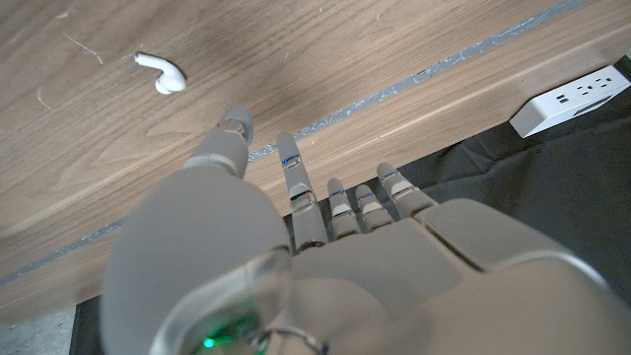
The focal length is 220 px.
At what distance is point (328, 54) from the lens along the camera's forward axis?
19.7 centimetres

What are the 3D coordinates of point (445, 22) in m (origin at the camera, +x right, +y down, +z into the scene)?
(0.127, -0.140, 0.207)

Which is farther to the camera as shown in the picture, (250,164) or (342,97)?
(250,164)

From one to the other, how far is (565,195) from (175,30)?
684mm

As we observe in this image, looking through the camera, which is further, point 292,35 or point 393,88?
point 393,88

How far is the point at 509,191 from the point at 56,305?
43.65 inches

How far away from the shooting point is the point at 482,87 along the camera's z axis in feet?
1.066

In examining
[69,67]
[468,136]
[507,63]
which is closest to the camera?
[69,67]

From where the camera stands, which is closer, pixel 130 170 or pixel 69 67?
pixel 69 67

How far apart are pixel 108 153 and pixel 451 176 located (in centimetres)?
59.3

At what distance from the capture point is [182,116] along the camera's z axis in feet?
0.675

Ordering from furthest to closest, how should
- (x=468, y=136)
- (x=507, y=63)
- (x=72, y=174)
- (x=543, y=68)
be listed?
(x=468, y=136)
(x=543, y=68)
(x=507, y=63)
(x=72, y=174)

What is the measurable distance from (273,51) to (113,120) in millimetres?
147

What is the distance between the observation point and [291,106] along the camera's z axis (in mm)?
237

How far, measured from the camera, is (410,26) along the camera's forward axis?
0.199 metres

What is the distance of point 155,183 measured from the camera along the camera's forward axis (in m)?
0.276

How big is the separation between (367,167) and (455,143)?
0.242 m

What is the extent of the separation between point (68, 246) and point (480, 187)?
0.761 metres

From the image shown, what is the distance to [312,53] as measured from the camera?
191 mm

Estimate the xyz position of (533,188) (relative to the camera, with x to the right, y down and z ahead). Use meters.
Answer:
(0.466, 0.010, 0.459)

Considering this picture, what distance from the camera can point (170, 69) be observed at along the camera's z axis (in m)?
0.164

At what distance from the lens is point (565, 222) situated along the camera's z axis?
43.3 centimetres

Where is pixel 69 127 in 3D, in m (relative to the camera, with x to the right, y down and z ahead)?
(-0.198, -0.042, 0.180)
